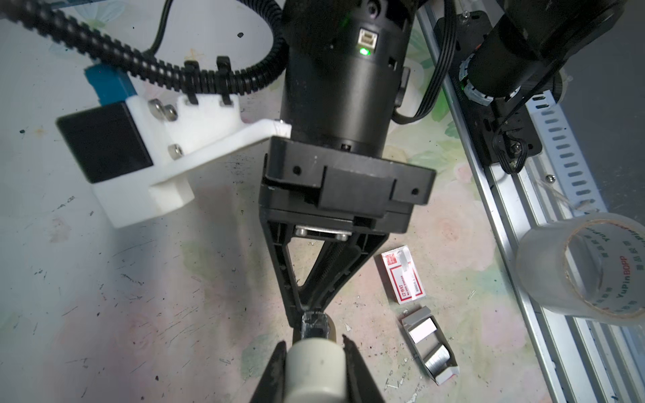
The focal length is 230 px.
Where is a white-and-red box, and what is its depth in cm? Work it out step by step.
Pixel: (397, 258)
Edge pixels: (389, 279), (416, 269)
Size in pixels = sqrt((416 - 389)^2 + (279 - 269)^2) = 29 px
Physical size: about 3.0 cm
Distance from the camera = focal length * physical size / size in pixels = 230 * 3.0 / 29 = 23.8 cm
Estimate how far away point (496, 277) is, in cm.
24.8
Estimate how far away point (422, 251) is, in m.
0.254
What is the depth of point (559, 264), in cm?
20.7
